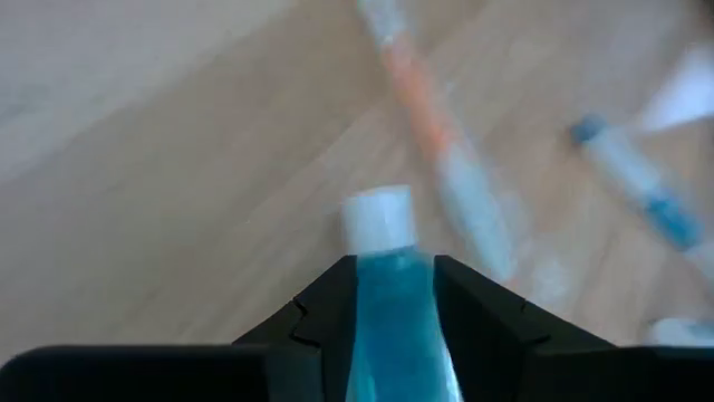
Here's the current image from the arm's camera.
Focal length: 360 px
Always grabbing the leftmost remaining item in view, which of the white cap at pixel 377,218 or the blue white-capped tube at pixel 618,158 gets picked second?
The blue white-capped tube
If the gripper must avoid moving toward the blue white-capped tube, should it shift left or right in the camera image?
Left
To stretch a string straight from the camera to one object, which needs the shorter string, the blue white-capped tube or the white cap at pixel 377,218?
The white cap
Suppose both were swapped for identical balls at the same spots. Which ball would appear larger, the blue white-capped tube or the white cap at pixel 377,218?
The white cap
